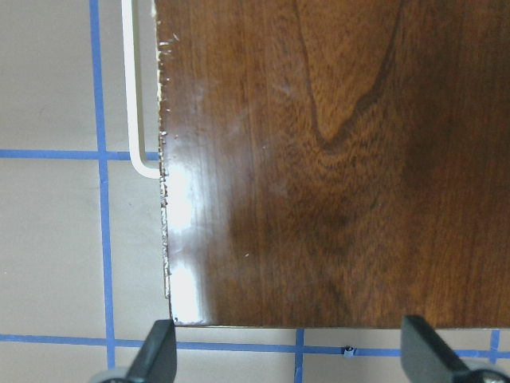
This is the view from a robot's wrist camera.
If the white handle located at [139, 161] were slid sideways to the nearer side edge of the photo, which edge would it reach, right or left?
left

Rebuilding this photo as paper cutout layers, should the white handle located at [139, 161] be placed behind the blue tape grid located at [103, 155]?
no

